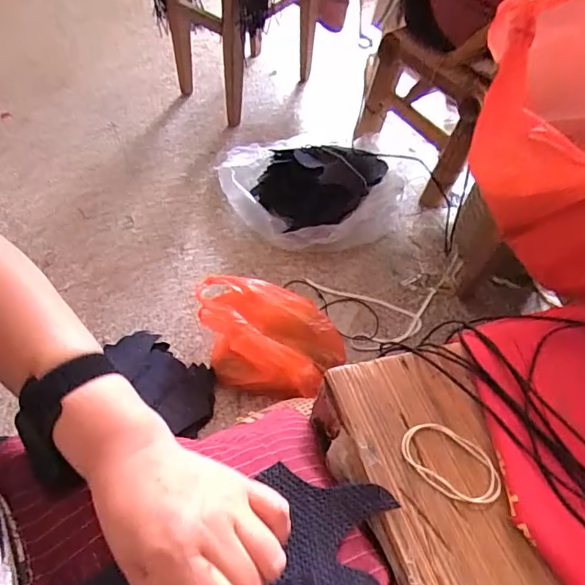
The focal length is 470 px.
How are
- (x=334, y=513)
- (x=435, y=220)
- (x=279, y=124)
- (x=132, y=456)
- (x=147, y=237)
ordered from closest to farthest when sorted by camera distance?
1. (x=132, y=456)
2. (x=334, y=513)
3. (x=147, y=237)
4. (x=435, y=220)
5. (x=279, y=124)

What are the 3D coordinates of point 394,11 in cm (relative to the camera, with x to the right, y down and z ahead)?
(22.2, -62.0, 113.4)

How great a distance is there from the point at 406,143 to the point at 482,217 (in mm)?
316

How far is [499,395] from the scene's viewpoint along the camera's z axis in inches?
14.59

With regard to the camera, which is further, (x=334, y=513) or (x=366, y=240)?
(x=366, y=240)

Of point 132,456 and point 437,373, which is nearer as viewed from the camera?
point 132,456

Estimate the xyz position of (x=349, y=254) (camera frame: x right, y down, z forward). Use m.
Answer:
(0.121, -0.079, 1.046)

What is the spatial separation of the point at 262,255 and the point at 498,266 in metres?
0.51

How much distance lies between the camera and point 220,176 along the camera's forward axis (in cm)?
111.7

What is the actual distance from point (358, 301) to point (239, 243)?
0.29 metres

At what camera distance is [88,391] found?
11.68 inches

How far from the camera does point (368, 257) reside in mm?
1046

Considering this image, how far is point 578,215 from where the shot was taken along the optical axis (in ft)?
1.61

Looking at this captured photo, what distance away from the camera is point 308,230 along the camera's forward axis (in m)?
1.00

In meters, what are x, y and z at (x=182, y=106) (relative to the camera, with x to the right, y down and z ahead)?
(-0.298, -0.494, 1.306)

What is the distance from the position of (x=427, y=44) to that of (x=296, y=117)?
358mm

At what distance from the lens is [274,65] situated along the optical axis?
140.9cm

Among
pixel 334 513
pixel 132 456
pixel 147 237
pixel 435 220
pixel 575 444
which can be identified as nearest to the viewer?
pixel 132 456

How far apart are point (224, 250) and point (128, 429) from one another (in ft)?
2.52

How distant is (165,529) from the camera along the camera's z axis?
237mm

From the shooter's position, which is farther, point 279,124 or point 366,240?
point 279,124

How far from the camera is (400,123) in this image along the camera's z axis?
4.083ft

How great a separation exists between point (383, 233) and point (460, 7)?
44.1cm
